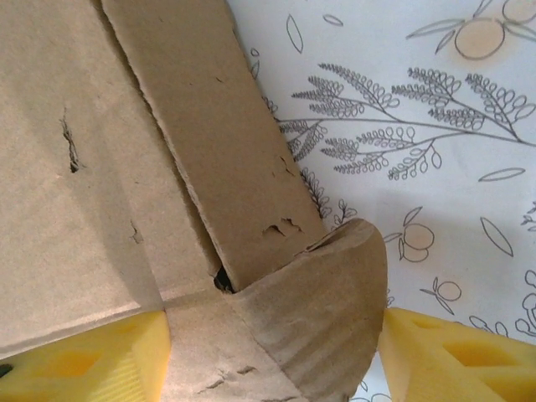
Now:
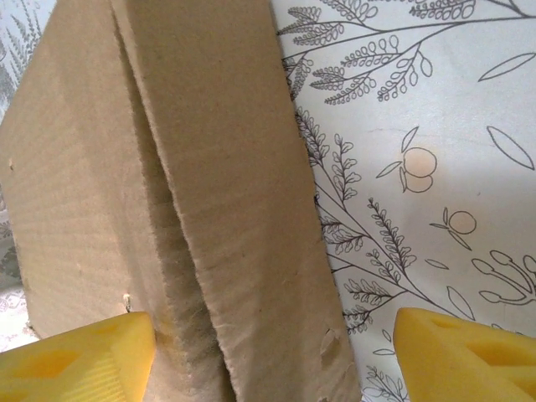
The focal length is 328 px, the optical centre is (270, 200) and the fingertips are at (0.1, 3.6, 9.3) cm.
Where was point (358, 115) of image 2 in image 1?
[366, 186]
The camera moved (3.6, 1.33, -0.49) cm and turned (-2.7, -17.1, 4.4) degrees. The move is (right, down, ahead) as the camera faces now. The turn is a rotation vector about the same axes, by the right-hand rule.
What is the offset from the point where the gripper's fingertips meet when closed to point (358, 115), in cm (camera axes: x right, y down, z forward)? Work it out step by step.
In image 1: (366, 186)
Lens distortion: small
Without the rotation = (366, 186) rotated by (2.7, 17.1, -4.4) degrees = (485, 154)
Parallax in x = 485 - 358 = 127 px
Pixels from centre = 485 - 270 = 215 px
Depth = (focal length * move right - pixels from centre * move ahead) / parallax = (328 * 3.6 - 215 * (-0.49)) / 127 = (1180.8 - (-105.35)) / 127 = 1286.15 / 127 = 10.1 cm
Right of the camera = (x - centre x) * depth / focal length = (358 - 270) * 10.1 / 328 = 2.7 cm
Down from the camera = (y - centre y) * depth / focal length = (115 - 200) * 10.1 / 328 = -2.6 cm
Offset = (right, down, depth) - fingertips = (2.7, -2.6, 10.1) - (0.1, 3.6, 9.3) = (2.6, -6.2, 0.8) cm
Between the fingers? no
